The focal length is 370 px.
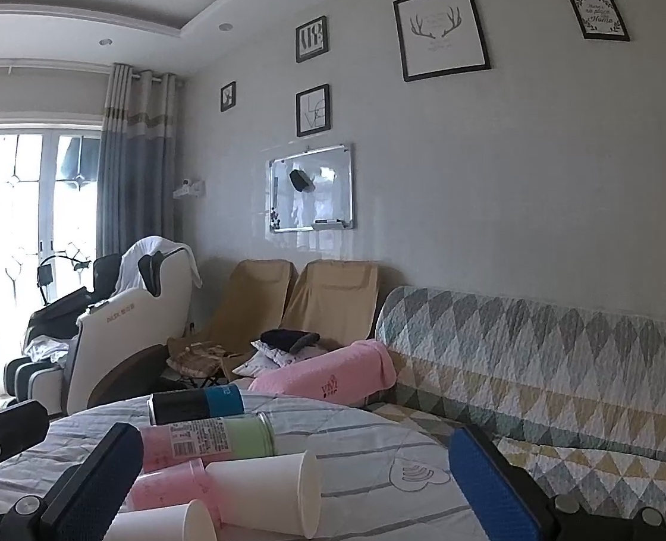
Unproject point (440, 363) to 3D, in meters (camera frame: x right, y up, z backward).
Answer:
(0.383, -0.316, -1.225)

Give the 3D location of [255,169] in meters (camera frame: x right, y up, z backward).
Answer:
(-0.455, 0.625, -2.160)

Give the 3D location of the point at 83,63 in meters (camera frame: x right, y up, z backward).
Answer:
(-1.798, 1.688, -1.989)

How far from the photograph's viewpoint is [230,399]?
0.383m

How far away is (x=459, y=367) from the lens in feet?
3.871

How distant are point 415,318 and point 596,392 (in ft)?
2.373

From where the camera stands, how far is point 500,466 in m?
0.078

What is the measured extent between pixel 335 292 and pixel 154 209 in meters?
1.698

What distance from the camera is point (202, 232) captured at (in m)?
2.532

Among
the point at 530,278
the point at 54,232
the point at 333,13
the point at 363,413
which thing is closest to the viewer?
the point at 363,413

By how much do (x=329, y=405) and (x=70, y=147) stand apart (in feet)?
9.407

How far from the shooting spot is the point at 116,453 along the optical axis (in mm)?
77

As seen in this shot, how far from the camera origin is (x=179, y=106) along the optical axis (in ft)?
8.963

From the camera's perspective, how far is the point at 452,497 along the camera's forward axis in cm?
27.2

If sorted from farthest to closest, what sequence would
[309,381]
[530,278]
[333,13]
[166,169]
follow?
1. [166,169]
2. [333,13]
3. [530,278]
4. [309,381]

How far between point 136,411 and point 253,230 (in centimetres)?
183.7

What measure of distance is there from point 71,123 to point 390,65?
7.397ft

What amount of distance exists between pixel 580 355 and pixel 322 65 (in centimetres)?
182.5

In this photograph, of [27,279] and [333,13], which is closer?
[333,13]

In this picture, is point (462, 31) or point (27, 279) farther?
point (27, 279)

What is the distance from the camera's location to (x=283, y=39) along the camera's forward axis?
198.8cm

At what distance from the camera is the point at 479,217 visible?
4.476 feet

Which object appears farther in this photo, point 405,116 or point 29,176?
point 29,176
